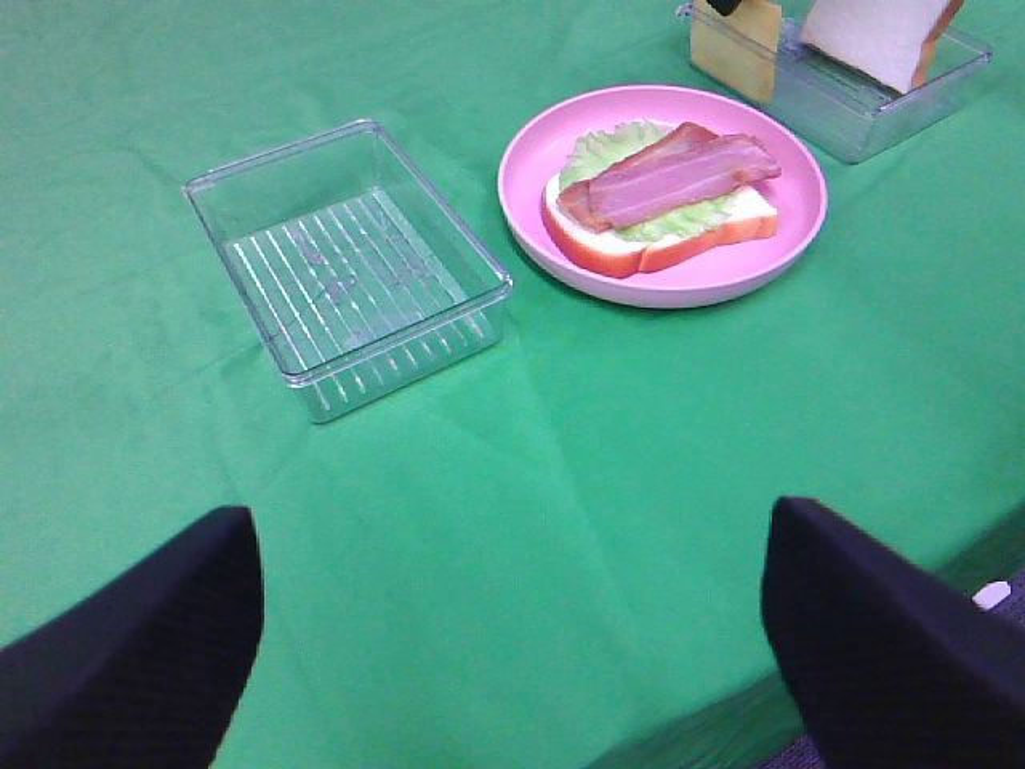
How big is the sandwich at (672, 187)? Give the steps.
Actual size ≈ 15.6 cm
Edges: (545, 223), (773, 160)
Size in the image = √((773 - 545)² + (223 - 160)²) = 237 px
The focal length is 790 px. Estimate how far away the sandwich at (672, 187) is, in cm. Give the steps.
Distance from the camera = focal length · actual size / size in the image = 790 · 15.6 / 237 = 52.0 cm
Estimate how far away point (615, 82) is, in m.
0.647
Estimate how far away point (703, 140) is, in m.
0.538
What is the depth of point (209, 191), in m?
0.502
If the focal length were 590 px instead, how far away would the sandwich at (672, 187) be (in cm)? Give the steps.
Distance from the camera = focal length · actual size / size in the image = 590 · 15.6 / 237 = 38.8 cm
